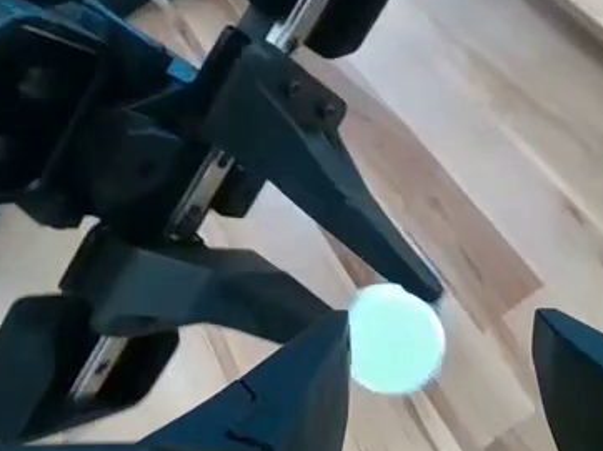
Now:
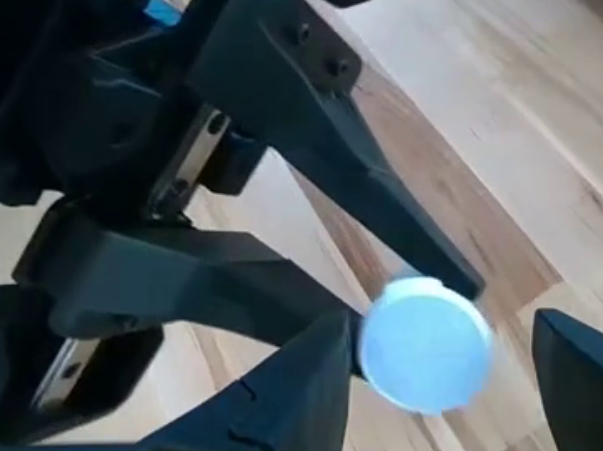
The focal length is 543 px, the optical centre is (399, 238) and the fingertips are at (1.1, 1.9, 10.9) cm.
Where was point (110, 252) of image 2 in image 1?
[139, 265]
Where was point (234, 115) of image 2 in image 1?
[236, 155]
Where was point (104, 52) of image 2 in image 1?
[134, 106]
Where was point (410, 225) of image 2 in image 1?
[380, 243]
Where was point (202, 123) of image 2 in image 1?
[212, 160]
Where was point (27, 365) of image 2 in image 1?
[69, 362]
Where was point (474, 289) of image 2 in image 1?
[433, 294]
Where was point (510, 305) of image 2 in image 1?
[496, 309]
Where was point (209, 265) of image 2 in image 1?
[219, 276]
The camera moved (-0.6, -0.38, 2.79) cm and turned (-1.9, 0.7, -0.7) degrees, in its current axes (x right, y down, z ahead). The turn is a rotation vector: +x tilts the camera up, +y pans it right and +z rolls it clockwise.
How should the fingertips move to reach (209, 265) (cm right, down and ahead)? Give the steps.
In image 1: (219, 276)
Lens distortion: small
With the camera's turn undone = (219, 276) rotated by (1.9, -0.7, 0.7) degrees = (212, 256)
Parallax in y = 256 - 265 = -9 px, too small to triangulate
Depth by eye ≈ 12.8 cm
Right of the camera = (x - centre x) · depth / focal length = (209 - 399) · 12.8 / 543 = -4.5 cm
Down from the camera = (y - centre y) · depth / focal length = (265 - 238) · 12.8 / 543 = 0.6 cm
Offset = (right, down, depth) - fingertips = (-4.5, 0.6, 12.8) - (1.1, 1.9, 10.9) = (-5.6, -1.3, 1.9) cm
If I closed now, would that point be between the fingertips? no
